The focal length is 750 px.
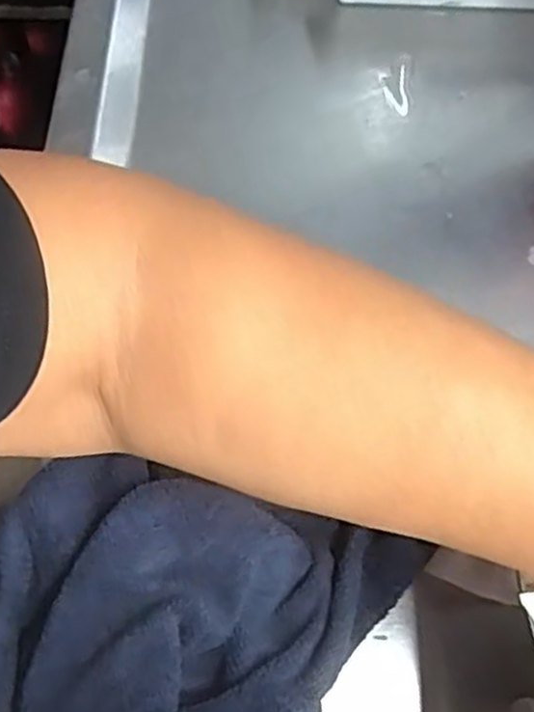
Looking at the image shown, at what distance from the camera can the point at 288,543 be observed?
11.31 inches

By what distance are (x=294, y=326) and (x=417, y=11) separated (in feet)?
1.222

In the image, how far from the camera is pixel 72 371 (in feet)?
0.630

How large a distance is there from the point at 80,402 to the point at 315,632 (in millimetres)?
138

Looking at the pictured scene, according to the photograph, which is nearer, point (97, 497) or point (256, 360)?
point (256, 360)

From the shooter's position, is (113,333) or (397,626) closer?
(113,333)

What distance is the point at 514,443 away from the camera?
0.641 feet

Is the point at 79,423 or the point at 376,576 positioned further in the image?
the point at 376,576

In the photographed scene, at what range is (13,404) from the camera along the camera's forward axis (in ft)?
0.611

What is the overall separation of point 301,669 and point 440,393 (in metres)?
0.128

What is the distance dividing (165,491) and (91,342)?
0.100 meters

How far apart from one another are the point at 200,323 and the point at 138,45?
312mm

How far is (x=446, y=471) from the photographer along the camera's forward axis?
0.647ft

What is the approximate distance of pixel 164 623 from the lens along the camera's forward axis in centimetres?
24.6

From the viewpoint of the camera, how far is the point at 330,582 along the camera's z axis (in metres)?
0.295

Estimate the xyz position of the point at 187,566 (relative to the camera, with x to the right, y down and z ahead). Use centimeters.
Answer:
(-2.8, 7.6, 26.4)

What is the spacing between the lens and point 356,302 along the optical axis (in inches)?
7.84

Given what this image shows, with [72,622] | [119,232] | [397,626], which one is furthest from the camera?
[397,626]

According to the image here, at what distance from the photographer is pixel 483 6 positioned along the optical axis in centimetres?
48.5

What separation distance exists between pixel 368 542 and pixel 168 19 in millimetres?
336

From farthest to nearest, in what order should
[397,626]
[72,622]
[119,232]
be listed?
1. [397,626]
2. [72,622]
3. [119,232]

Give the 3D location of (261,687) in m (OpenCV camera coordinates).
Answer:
(-0.002, 0.114, 0.252)

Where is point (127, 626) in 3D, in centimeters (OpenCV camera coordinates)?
(-4.8, 9.3, 25.2)
